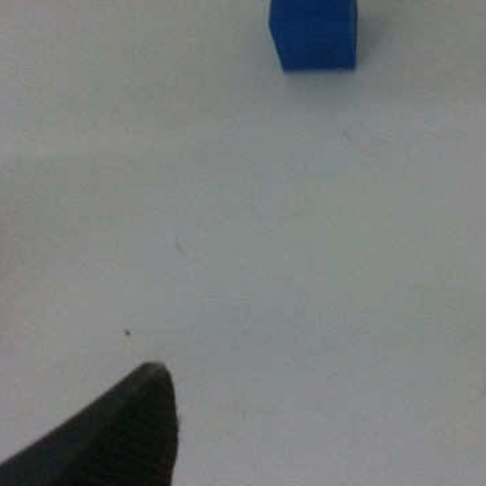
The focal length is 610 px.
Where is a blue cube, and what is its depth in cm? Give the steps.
Location: (315, 33)
Edges: (272, 36), (357, 36)
Size in the image = 357 − 272 = 85 px
True size ≈ 5.3 cm
Depth = focal length × true size / size in the image = 610 × 5.3 / 85 = 38.0 cm
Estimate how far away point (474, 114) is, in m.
0.392
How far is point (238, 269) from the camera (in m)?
0.377
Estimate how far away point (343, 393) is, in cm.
34.1
